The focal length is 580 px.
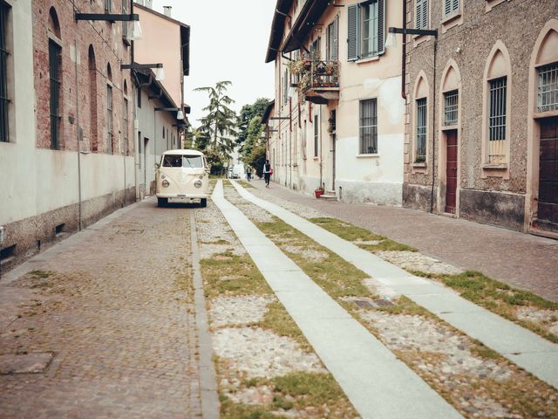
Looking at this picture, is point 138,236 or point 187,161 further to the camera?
point 187,161

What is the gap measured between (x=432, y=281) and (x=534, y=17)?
6890 millimetres

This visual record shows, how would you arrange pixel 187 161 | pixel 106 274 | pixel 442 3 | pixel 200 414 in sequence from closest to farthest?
pixel 200 414
pixel 106 274
pixel 442 3
pixel 187 161

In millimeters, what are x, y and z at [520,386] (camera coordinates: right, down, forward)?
(1612, 1181, 3871)

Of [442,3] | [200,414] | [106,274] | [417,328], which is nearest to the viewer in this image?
[200,414]

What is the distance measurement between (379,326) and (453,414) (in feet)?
6.18

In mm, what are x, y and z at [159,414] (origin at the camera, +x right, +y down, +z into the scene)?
(-712, 1215, 3439)

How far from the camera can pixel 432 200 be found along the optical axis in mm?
15938

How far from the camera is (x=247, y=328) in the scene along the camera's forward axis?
520 centimetres

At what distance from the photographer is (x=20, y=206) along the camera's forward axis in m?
8.51

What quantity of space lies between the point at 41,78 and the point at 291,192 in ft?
68.1

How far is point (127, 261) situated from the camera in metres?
8.66

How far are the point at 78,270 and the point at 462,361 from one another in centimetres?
554

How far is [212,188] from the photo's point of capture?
117 ft

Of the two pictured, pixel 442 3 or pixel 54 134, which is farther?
pixel 442 3

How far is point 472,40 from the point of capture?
13.7 meters

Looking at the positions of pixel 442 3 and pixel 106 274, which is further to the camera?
pixel 442 3

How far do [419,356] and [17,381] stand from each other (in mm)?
2919

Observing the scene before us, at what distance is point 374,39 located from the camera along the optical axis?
64.1ft

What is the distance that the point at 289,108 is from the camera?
114ft

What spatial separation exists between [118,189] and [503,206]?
35.9ft

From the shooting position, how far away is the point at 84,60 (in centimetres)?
1341

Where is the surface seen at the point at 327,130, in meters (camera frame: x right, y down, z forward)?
(1.96, -3.20, 23.45)
